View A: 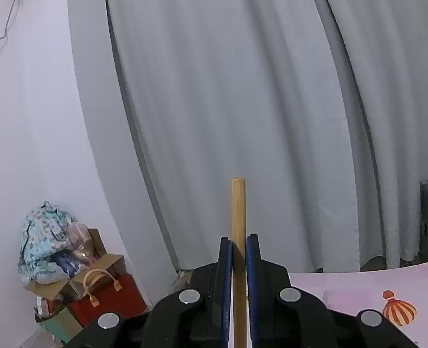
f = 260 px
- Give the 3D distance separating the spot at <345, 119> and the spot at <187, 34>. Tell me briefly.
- 793 mm or so.
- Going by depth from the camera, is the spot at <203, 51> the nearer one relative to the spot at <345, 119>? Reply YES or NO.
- NO
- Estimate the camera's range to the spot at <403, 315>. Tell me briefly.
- About 309 mm from the camera.
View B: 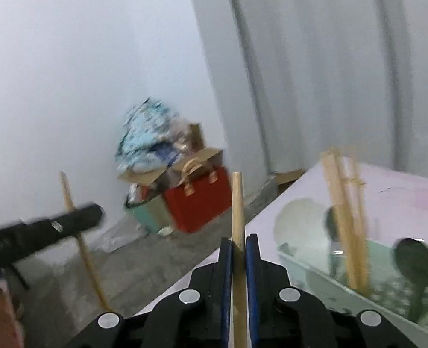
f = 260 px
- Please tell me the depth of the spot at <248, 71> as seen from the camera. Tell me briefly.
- 1433 mm.
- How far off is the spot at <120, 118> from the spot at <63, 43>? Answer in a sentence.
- My estimate is 620 mm.
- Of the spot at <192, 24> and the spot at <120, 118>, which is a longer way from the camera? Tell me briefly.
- Looks like the spot at <120, 118>.
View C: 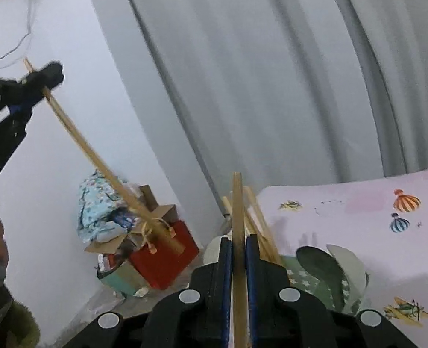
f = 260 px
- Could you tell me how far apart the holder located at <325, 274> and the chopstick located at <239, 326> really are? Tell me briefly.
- Estimated: 158 mm.
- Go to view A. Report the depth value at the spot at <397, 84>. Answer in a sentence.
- I'd say 818 mm.
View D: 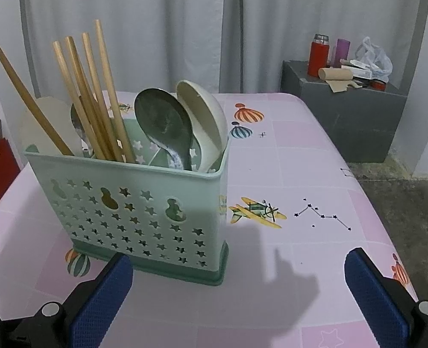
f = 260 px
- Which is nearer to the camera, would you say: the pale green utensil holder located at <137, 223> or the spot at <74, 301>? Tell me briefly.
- The spot at <74, 301>.
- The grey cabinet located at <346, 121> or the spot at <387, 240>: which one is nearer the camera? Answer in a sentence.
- The spot at <387, 240> sits closer.
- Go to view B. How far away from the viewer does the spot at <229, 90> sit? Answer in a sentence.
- I'd estimate 1360 mm.
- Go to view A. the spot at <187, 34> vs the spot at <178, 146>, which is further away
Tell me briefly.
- The spot at <178, 146>, I'd say.
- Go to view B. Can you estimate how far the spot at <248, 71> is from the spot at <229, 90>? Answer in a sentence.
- My estimate is 197 mm.
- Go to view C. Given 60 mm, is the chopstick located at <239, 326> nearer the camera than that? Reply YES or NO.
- NO
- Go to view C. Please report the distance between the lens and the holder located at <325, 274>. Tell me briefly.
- Somewhere near 231 mm.
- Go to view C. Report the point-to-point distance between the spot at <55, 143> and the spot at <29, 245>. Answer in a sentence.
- It comes to 647 mm.
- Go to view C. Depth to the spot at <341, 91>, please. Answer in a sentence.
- It's 1011 mm away.
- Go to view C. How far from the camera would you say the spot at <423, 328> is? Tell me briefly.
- Depth: 215 mm.
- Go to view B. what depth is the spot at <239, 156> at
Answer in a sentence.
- The depth is 1502 mm.
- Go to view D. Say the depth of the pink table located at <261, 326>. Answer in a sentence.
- It's about 215 mm away.
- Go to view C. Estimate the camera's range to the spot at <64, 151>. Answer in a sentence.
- That's 1521 mm.
